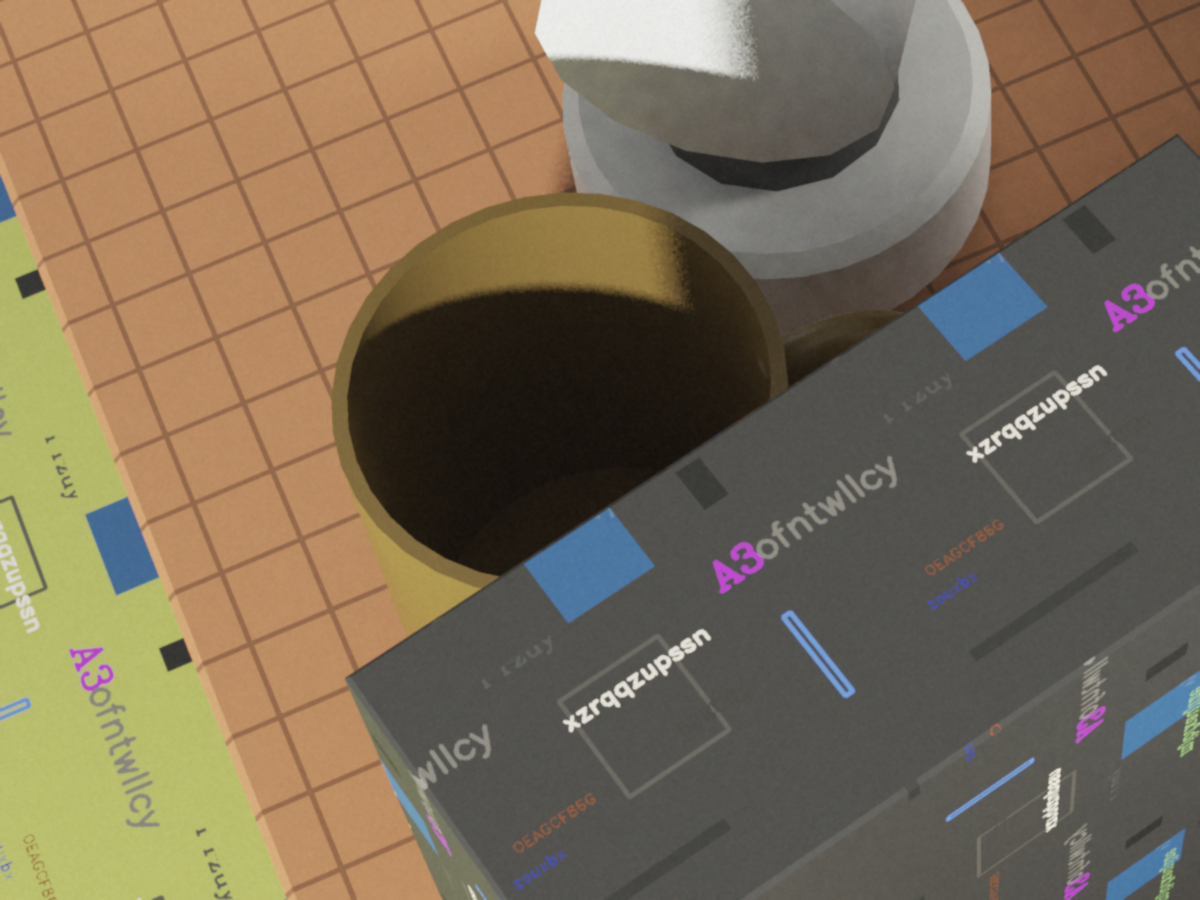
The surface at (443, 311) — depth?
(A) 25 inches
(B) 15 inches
A
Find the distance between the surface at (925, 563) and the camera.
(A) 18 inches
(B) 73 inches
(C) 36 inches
A
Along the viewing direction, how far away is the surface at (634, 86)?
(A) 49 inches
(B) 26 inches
B
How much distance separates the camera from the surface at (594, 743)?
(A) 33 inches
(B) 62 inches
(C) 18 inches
C
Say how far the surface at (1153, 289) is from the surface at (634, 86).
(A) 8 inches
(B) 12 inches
A
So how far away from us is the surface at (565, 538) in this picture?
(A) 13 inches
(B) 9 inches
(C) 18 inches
C
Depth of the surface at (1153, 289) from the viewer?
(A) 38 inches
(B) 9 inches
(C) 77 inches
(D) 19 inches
D
